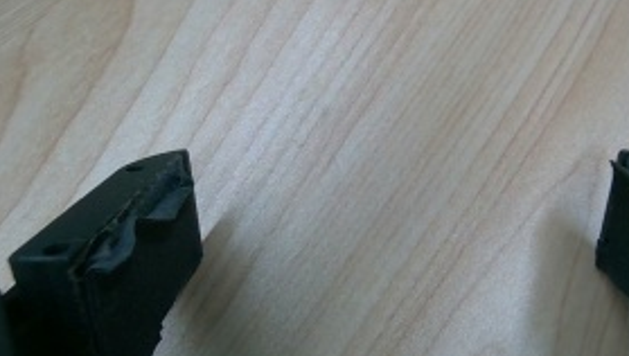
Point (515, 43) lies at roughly 4.6 inches from the camera.
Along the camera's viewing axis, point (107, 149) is 4.5 inches out.
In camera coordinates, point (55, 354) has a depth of 2.5 inches.
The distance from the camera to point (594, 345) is 3.4 inches.
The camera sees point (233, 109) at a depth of 4.6 inches.
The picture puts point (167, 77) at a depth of 4.8 inches.
